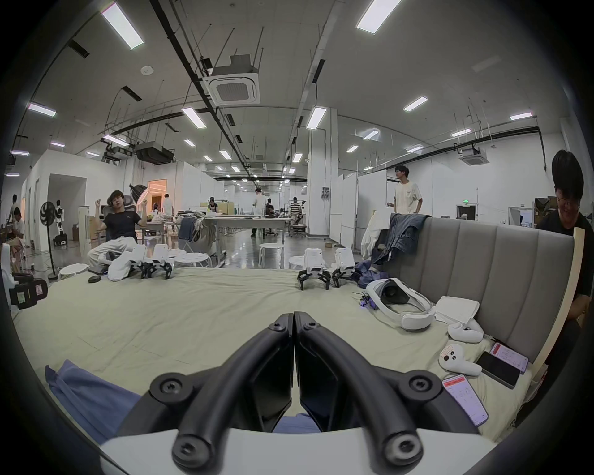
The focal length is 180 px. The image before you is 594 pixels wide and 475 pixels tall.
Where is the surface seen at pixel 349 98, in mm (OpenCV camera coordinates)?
(1797, -4847, 4701)

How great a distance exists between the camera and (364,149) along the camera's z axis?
22.986ft

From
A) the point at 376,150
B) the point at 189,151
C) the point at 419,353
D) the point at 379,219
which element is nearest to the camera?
the point at 419,353

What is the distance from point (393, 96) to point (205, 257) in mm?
6833

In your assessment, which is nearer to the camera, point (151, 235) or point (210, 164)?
point (151, 235)

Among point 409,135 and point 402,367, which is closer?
point 402,367

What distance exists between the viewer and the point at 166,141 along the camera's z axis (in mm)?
5330

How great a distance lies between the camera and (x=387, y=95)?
13.273ft

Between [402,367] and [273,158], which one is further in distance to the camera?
[273,158]

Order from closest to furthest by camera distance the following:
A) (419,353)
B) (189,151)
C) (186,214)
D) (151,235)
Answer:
(419,353) < (186,214) < (151,235) < (189,151)

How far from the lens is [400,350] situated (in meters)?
0.352

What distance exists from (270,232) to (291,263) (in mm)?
5295

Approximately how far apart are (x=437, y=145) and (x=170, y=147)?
39.057ft

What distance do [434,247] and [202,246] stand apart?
9.122 feet

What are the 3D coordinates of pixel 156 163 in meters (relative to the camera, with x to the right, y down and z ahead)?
(-5.888, -3.106, 5.340)

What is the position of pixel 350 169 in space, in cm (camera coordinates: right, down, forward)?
(238.8, -309.0, 738.9)

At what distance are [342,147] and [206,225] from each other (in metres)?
6.729

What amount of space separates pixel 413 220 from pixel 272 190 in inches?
280.65

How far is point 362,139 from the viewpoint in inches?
263.61

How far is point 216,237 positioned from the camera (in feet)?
8.031

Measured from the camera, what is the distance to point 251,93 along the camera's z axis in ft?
8.660

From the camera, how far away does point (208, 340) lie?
0.388 m

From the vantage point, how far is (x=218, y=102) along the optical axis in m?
2.792
